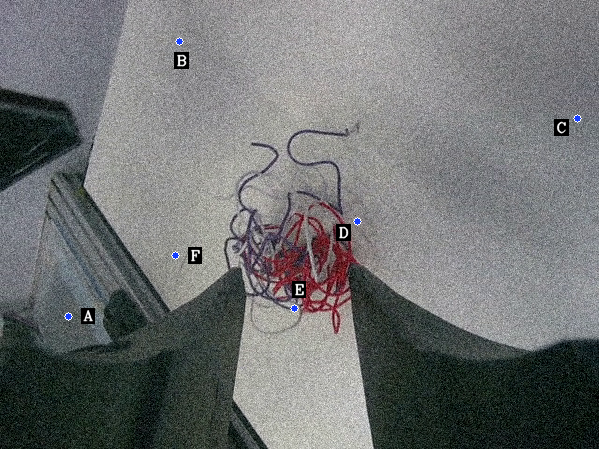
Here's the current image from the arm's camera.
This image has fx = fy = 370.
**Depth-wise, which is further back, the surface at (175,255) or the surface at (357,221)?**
The surface at (175,255) is the farther one.

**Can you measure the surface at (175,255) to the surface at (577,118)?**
Roughly 33.4 cm in a straight line.

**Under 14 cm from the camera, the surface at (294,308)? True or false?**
false

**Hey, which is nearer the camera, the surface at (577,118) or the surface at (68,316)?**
It looks like the surface at (577,118) is nearer.

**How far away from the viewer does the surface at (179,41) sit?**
Estimated at 32.3 cm.

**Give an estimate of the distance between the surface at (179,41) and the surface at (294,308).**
About 25.4 cm, straight-line.

